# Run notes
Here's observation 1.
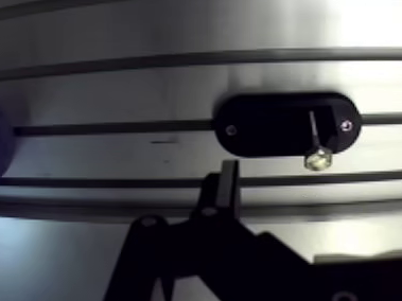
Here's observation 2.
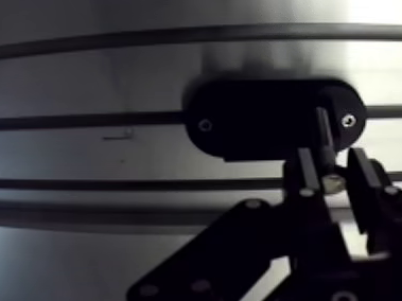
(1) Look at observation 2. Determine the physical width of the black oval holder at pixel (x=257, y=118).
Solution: Roughly 4.5 centimeters
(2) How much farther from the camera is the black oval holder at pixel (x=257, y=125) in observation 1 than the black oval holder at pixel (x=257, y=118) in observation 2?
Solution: 5.8 centimeters
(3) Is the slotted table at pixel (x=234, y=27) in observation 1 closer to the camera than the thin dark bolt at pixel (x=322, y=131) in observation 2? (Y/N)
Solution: N
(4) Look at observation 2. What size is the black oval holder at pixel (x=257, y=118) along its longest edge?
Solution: Roughly 10.4 centimeters
